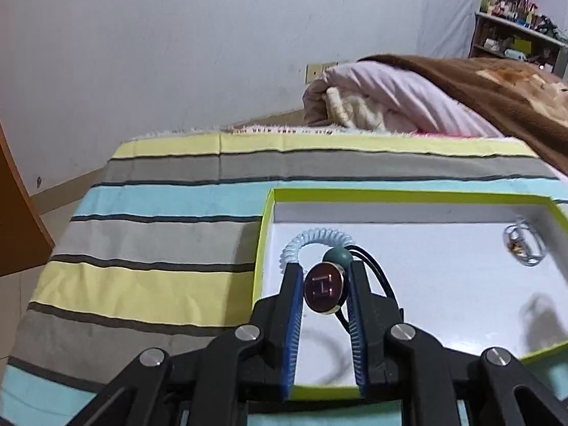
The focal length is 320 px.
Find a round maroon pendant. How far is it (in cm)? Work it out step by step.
Location: (326, 278)
Opposite edges: (324, 261), (324, 313)
Apparent size = 313 - 261 = 52 px
Physical size ≈ 1.9 cm
Depth = focal length × physical size / apparent size = 320 × 1.9 / 52 = 11.7 cm
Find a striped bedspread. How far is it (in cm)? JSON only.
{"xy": [152, 262], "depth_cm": 20.7}
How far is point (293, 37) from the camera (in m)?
1.218
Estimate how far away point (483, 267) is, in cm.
22.8
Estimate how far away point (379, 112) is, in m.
0.609
